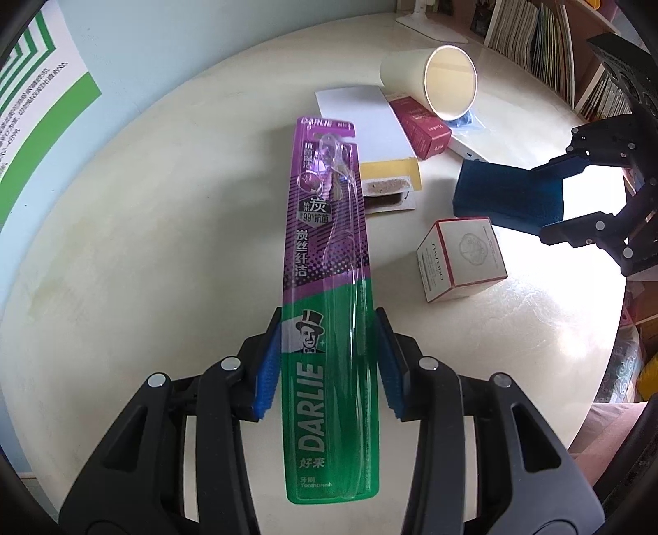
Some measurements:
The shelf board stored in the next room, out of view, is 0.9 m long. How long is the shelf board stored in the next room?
0.9 m
Is the surface at (228, 115) out past 14 cm from the camera?
yes
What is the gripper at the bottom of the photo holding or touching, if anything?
Its two jaws are on either side of a green and purple toothbrush package, and seem to be gripping it.
farther from camera: the blue box seen at (501, 193) than the surface at (331, 53)?
no
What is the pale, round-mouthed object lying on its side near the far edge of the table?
A paper cup
I need to know: is the surface at (455, 338) nearer the camera than the surface at (254, 232) is?
yes
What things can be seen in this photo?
A packaged toothbrush, a paper cup, several small boxes, a dark blue object, black gripper parts and a round table are in view.
